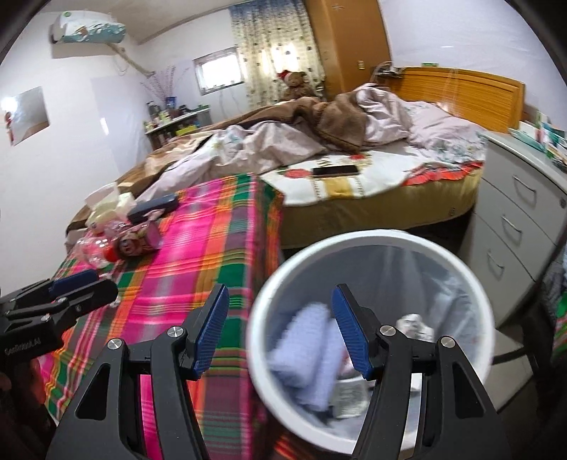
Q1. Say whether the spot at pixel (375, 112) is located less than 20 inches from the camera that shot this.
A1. nope

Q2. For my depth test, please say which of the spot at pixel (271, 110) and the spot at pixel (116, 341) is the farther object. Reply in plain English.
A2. Of the spot at pixel (271, 110) and the spot at pixel (116, 341), the more distant from the viewpoint is the spot at pixel (271, 110).

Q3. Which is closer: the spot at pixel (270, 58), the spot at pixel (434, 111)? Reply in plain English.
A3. Between the spot at pixel (270, 58) and the spot at pixel (434, 111), the one more in the foreground is the spot at pixel (434, 111).

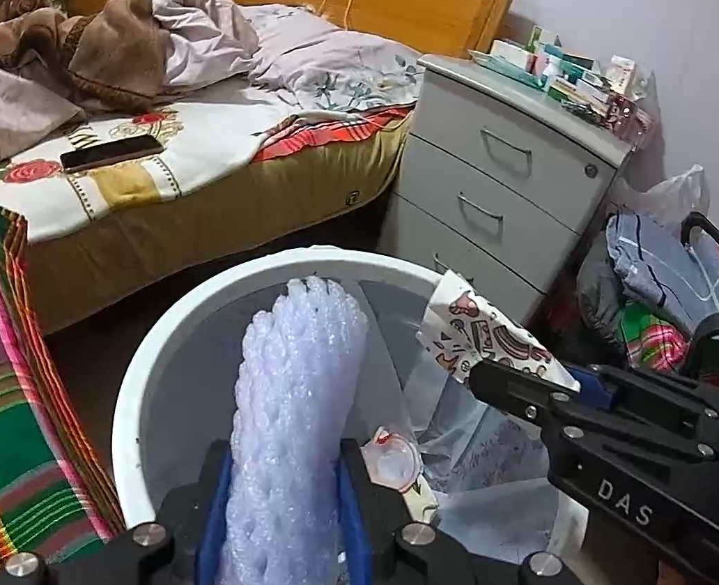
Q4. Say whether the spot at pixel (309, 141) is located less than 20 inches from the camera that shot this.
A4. nope

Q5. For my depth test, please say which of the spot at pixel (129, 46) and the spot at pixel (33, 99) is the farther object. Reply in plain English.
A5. Of the spot at pixel (129, 46) and the spot at pixel (33, 99), the more distant from the viewpoint is the spot at pixel (129, 46).

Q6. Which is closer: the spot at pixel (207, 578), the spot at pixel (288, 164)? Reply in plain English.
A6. Between the spot at pixel (207, 578) and the spot at pixel (288, 164), the one more in the foreground is the spot at pixel (207, 578).

